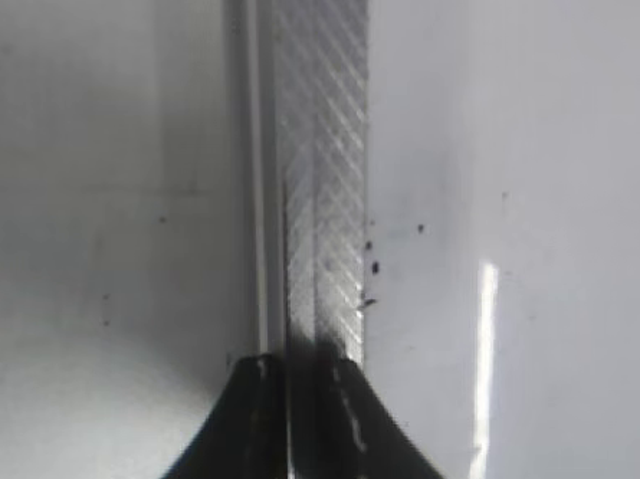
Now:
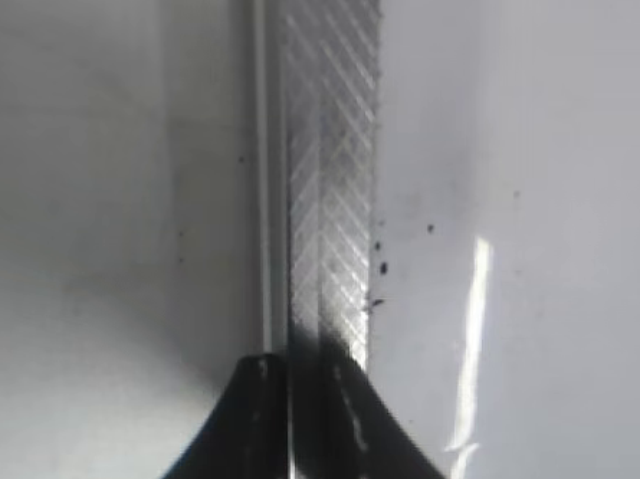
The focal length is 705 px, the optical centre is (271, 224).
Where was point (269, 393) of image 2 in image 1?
on the gripper
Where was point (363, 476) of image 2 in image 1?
on the gripper
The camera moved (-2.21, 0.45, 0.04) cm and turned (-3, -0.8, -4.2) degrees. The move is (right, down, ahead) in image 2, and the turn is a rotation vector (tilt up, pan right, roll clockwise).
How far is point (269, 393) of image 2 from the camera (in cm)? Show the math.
Match in image 1: it moves with the camera, so can't triangulate
Depth by eye ≈ 10.2 cm
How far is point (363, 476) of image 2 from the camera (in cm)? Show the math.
Match in image 1: it moves with the camera, so can't triangulate
Depth by eye ≈ 8.2 cm
